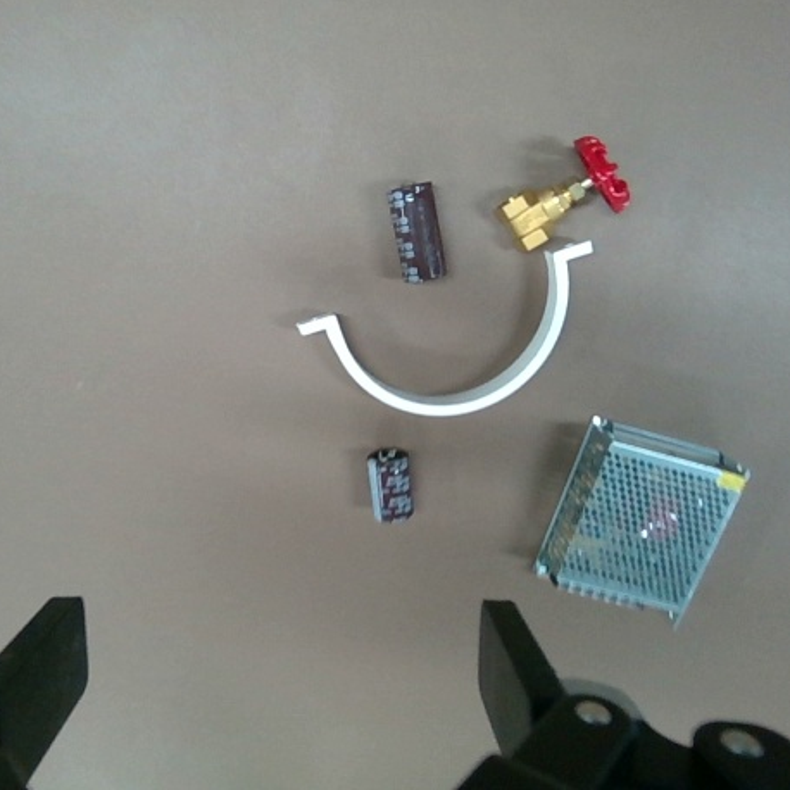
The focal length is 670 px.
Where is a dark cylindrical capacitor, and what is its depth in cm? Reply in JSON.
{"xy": [413, 211], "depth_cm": 42.4}
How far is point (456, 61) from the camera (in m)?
0.425
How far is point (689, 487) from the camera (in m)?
0.453
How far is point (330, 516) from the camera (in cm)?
50.9
